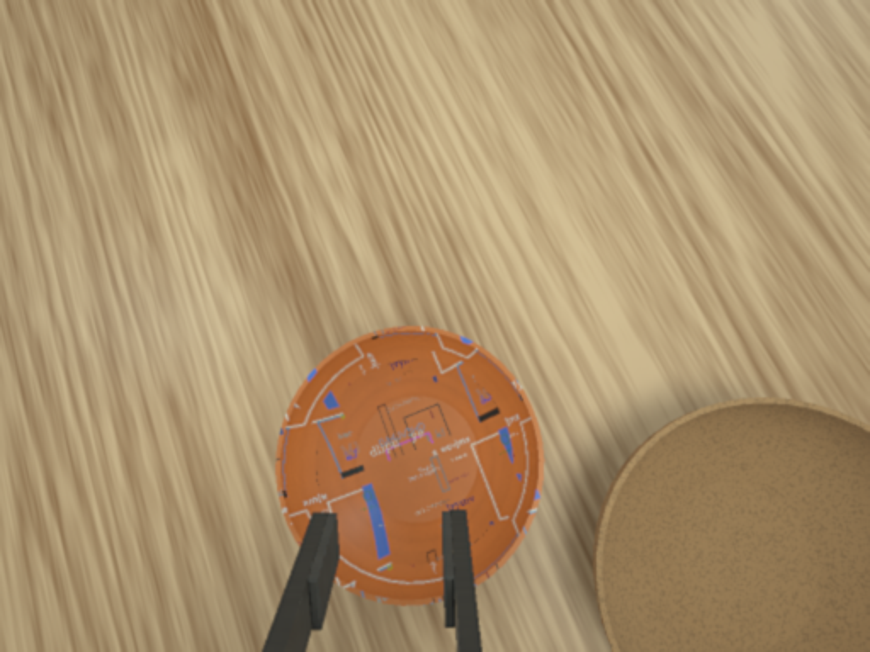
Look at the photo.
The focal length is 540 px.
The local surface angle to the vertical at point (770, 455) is 54°.
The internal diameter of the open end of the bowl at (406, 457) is 86 mm.
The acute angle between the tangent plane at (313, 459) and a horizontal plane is 48°.
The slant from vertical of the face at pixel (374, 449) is 90°.
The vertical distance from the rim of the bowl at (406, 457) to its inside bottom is 24 mm.
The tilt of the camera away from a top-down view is 15°.
